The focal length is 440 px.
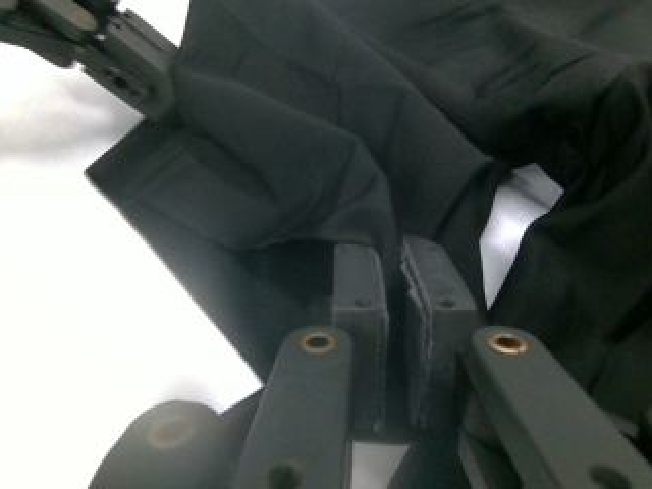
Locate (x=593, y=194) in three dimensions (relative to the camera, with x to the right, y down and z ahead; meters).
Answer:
(0.075, -0.014, 0.120)

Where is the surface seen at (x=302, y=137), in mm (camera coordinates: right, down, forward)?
(-7, -35, 144)

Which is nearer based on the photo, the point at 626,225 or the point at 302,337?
the point at 302,337

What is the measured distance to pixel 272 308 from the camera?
122 millimetres

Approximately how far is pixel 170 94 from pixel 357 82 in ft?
0.235

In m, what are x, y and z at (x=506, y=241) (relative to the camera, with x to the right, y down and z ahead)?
(0.054, -0.001, 0.131)

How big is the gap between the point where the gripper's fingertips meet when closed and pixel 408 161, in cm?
3.7

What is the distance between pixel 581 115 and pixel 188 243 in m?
0.125

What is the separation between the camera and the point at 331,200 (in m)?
0.132

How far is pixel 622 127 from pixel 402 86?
0.063m

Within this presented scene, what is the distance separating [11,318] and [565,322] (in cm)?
17.4

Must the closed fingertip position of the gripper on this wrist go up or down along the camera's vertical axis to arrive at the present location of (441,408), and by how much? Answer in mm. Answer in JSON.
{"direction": "down", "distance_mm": 22}

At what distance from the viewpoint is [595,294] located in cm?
11.2

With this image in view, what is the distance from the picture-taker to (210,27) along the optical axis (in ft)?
0.567

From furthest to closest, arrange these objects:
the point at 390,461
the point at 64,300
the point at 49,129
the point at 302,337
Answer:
the point at 49,129
the point at 64,300
the point at 390,461
the point at 302,337

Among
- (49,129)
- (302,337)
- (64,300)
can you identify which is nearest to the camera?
(302,337)

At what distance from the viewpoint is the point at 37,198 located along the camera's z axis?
18.1cm

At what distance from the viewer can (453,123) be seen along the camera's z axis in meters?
0.131

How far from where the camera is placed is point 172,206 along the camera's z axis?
0.163 metres

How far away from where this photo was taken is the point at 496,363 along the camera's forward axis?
6.1 cm

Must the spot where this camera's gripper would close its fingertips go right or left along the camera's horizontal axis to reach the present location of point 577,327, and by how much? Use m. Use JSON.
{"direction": "right", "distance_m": 0.052}

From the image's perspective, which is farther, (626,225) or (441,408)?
(626,225)

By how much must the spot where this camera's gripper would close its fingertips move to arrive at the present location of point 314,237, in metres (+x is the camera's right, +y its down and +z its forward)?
(-0.017, -0.008, 0.017)

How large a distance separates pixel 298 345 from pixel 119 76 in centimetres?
13.8

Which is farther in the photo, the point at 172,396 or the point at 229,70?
the point at 229,70

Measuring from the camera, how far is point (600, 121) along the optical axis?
113 millimetres

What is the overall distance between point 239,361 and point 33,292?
0.087 metres
